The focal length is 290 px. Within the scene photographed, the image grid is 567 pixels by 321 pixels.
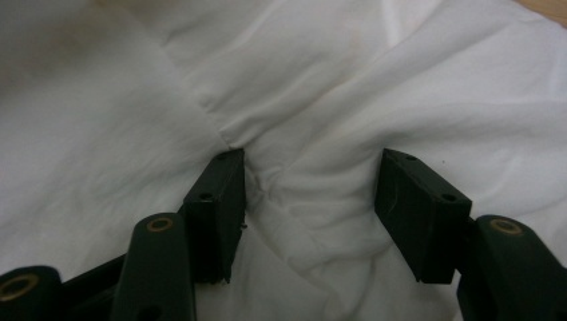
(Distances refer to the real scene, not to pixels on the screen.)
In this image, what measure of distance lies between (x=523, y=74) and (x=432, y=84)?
42 millimetres

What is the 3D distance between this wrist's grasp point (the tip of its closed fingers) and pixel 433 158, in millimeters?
51

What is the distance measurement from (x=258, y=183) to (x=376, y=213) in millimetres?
43

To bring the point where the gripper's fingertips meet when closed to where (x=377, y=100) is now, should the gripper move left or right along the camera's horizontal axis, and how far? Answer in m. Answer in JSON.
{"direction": "right", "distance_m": 0.029}

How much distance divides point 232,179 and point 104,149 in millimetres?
54

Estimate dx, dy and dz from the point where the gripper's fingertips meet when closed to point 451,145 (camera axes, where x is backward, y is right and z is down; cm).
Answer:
(-0.2, 5.8, -1.3)

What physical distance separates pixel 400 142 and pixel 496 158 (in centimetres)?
4.0

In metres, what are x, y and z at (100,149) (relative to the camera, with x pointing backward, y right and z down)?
(-0.103, -0.065, -0.004)

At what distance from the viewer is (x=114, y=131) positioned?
0.349 feet

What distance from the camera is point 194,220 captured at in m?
0.071

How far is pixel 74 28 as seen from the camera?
122 mm

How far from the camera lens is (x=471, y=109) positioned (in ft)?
0.372

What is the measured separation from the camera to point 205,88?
11.1 cm

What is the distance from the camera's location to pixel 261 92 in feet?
0.362

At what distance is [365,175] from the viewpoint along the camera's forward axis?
0.105 meters

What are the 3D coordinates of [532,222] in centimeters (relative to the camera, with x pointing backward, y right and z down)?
(-11.0, 9.5, 2.4)

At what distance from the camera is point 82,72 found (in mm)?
117

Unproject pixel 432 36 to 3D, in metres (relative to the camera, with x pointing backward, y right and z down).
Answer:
(-0.119, 0.062, -0.051)

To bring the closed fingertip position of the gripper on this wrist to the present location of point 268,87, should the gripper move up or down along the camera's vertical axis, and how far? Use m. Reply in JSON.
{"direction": "up", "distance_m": 0.034}

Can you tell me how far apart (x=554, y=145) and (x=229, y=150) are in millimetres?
128

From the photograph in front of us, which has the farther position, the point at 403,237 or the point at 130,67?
the point at 130,67

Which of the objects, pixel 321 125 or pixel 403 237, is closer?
pixel 403 237

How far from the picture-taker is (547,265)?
0.055 m

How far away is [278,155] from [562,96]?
0.120 m

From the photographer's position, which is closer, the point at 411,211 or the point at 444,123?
the point at 411,211
